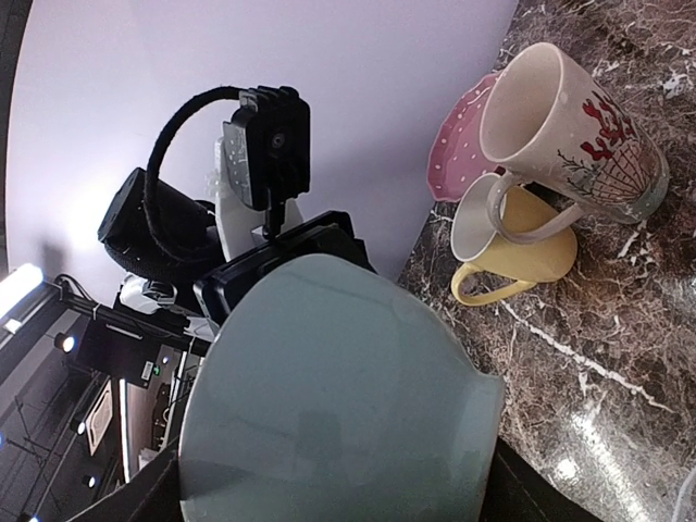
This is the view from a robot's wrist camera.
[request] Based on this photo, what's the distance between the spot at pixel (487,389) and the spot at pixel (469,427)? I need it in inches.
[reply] Approx. 0.5 inches
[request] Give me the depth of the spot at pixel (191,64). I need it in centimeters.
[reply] Approx. 56.8 centimeters
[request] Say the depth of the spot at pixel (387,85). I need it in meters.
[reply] Approx. 0.603 meters
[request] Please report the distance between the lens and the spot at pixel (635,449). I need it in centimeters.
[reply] Approx. 17.2 centimeters
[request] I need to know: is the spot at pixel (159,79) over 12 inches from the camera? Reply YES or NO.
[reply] YES
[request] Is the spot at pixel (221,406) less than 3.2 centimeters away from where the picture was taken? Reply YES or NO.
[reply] NO
